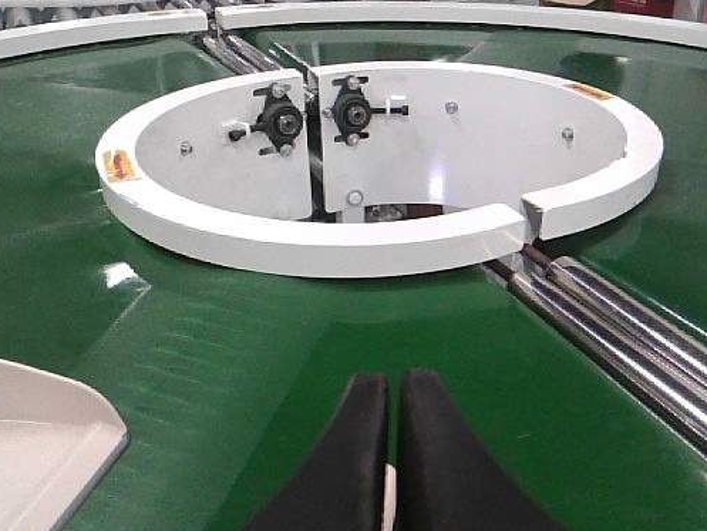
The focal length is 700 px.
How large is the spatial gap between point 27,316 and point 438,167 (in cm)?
70.0

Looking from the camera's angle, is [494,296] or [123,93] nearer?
[494,296]

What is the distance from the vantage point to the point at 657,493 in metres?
0.391

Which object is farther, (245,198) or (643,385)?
(245,198)

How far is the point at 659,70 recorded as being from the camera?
3.905 feet

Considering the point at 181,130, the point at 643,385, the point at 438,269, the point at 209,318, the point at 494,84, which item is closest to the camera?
the point at 643,385

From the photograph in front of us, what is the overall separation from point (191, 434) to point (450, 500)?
39.0cm

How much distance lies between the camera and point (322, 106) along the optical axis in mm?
1063

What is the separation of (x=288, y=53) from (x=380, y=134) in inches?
13.76

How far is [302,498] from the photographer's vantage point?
0.080 metres

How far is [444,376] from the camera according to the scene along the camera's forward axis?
484 millimetres

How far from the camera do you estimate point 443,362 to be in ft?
1.632

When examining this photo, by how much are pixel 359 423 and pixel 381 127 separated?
1027mm

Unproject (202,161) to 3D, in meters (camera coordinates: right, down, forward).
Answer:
(-0.201, -0.140, 0.954)

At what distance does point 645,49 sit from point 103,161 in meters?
1.045

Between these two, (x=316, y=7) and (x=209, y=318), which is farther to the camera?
(x=316, y=7)

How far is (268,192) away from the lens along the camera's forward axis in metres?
1.066

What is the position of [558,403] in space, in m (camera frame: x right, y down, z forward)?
(0.134, 0.090, 0.457)

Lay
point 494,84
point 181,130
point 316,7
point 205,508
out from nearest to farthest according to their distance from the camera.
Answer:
point 205,508, point 181,130, point 494,84, point 316,7

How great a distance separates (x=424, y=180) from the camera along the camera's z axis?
113.2 centimetres

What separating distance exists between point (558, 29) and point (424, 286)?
3.598 ft

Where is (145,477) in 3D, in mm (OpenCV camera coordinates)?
(-118, 121, 416)

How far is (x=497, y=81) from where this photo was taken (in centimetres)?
102.9
